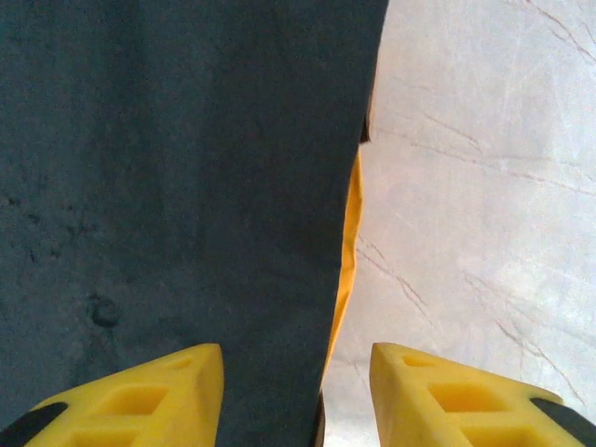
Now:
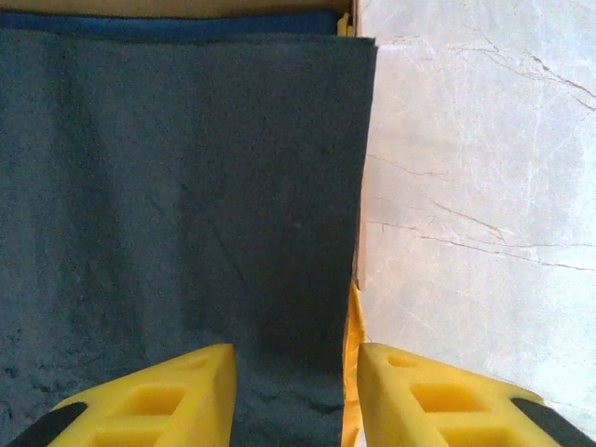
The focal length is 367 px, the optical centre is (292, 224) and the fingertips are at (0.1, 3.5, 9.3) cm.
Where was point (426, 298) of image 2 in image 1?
[410, 200]
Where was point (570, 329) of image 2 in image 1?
[528, 233]
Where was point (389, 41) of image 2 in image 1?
out of view
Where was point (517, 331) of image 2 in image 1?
[486, 232]
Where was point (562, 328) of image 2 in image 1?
[523, 231]
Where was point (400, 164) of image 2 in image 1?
[398, 76]
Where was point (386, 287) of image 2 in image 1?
[377, 188]
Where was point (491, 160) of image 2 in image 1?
[475, 78]
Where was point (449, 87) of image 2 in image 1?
[445, 9]
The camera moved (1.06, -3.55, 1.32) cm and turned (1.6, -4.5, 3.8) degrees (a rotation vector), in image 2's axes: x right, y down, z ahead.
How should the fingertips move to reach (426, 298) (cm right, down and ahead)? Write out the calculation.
Same point in image 1: (410, 200)
Lens distortion: small
Corrected for the turn = (410, 200) rotated by (-1.6, 4.5, -3.8) degrees = (441, 201)
Parallax in y = 201 - 298 = -97 px
Pixels from centre = 201 - 224 = -23 px
Depth = (focal length * move down - pixels from centre * move ahead) / parallax = (367 * (-3.55) - (-23) * 1.32) / (-97) = (-1302.85 - (-30.36)) / (-97) = -1272.49 / (-97) = 13.1 cm
Right of the camera = (x - centre x) * depth / focal length = (426 - 292) * 13.1 / 367 = 4.8 cm
Down from the camera = (y - centre y) * depth / focal length = (298 - 224) * 13.1 / 367 = 2.6 cm
From the fingertips = (right, down, depth) - fingertips = (4.8, 2.6, 13.1) - (0.1, 3.5, 9.3) = (4.7, -0.9, 3.8) cm
Between the fingers? no
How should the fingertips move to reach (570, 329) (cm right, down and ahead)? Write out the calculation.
Same point in image 1: (528, 233)
Lens distortion: small
Corrected for the turn = (528, 233) rotated by (-1.6, 4.5, -3.8) degrees = (572, 227)
Parallax in y = 227 - 329 = -102 px
Pixels from centre = 227 - 224 = 3 px
Depth = (focal length * move down - pixels from centre * move ahead) / parallax = (367 * (-3.55) - 3 * 1.32) / (-102) = (-1302.85 - 3.96) / (-102) = -1306.81 / (-102) = 12.8 cm
Right of the camera = (x - centre x) * depth / focal length = (570 - 292) * 12.8 / 367 = 9.7 cm
Down from the camera = (y - centre y) * depth / focal length = (329 - 224) * 12.8 / 367 = 3.7 cm
From the fingertips = (right, down, depth) - fingertips = (9.7, 3.7, 12.8) - (0.1, 3.5, 9.3) = (9.6, 0.2, 3.5) cm
Between the fingers? no
